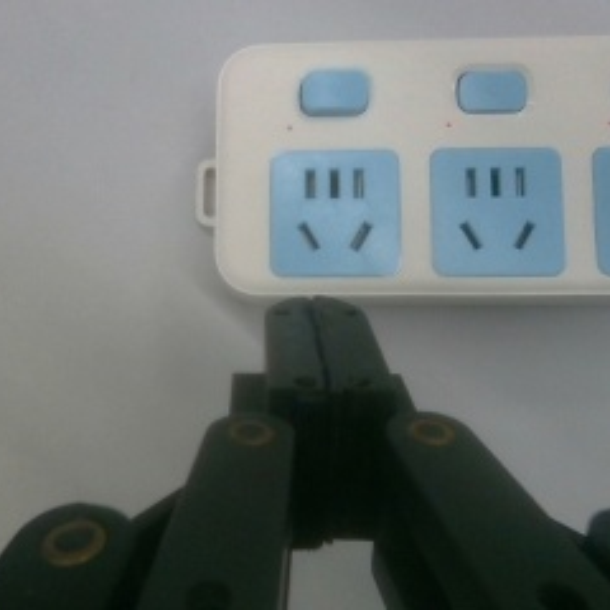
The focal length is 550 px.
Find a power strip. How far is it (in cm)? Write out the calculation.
Position in the image: (499, 163)
Edges: (498, 41), (498, 298)
Apparent size = 298 − 41 = 257 px
True size ≈ 7.0 cm
Distance from the camera = focal length × true size ÷ apparent size = 550 × 7.0 ÷ 257 = 15.0 cm
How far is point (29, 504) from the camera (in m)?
0.175
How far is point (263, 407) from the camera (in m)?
0.086
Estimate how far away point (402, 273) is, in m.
0.144
